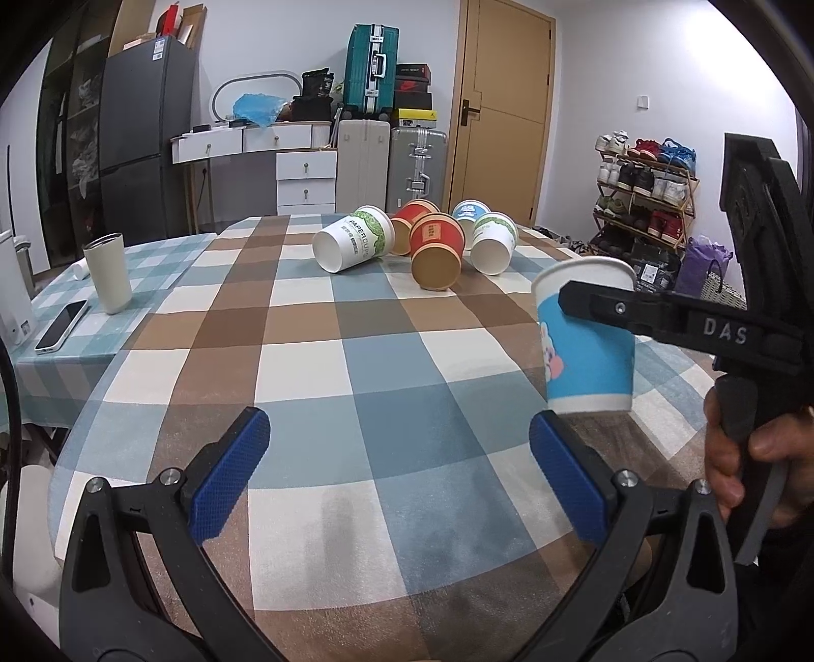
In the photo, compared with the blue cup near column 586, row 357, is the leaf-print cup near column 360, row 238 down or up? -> up
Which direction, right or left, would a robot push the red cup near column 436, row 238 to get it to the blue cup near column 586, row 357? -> right
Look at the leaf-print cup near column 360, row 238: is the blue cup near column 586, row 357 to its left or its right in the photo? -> right
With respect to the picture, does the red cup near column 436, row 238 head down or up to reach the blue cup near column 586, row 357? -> down
